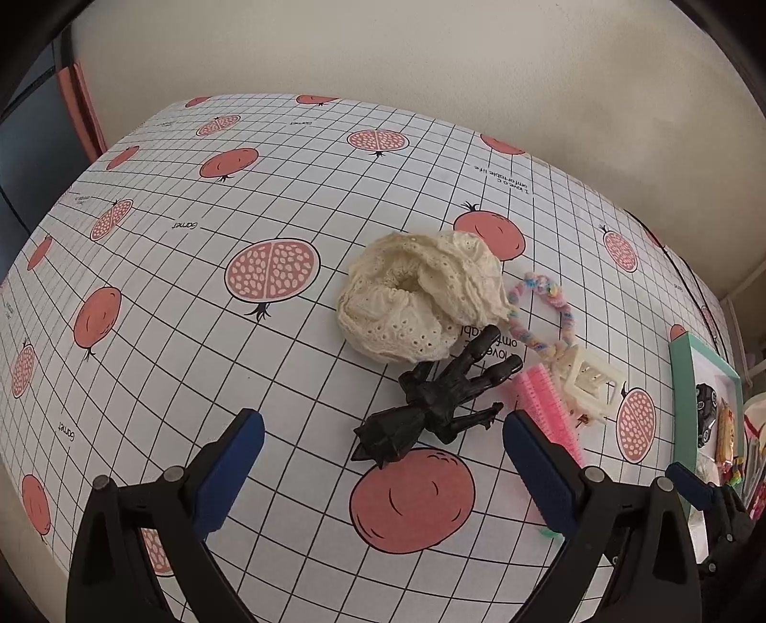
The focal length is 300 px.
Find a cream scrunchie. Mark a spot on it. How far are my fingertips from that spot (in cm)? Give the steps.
Where the fingertips would meet: at (381, 406), depth ≈ 13.1 cm
Cream scrunchie: at (422, 292), depth ≈ 16.2 cm
Ahead = object depth - fingertip depth = 16.2 - 13.1 = 3.1 cm
Right of the fingertips ≈ 2.3 cm
Down from the fingertips ≈ -5.5 cm
Straight-line distance = sqrt(ahead^2 + right^2 + down^2) = sqrt(3.1^2 + 2.3^2 + (-5.5)^2) = 6.7 cm
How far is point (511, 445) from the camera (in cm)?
10.1
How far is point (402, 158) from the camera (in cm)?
28.1
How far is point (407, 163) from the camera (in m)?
0.278
